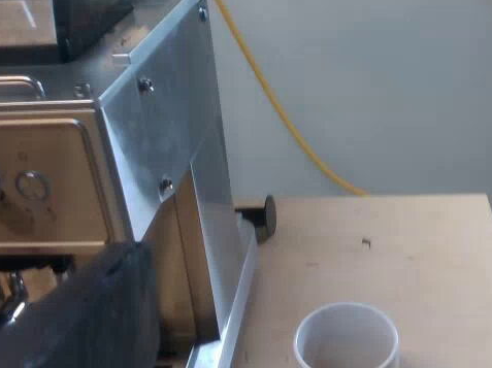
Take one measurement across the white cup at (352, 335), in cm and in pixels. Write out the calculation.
Actual size ≈ 8.0 cm
Edges: (295, 335), (398, 335)
Size in pixels = 398 - 295 = 103 px
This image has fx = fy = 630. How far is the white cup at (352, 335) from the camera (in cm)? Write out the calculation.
Distance = focal length * actual size / size in pixels = 630 * 8.0 / 103 = 48.9 cm
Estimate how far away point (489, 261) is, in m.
0.711
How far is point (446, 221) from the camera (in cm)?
78.4
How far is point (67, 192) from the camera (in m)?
0.363
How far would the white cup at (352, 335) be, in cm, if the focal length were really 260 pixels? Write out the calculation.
Distance = focal length * actual size / size in pixels = 260 * 8.0 / 103 = 20.2 cm
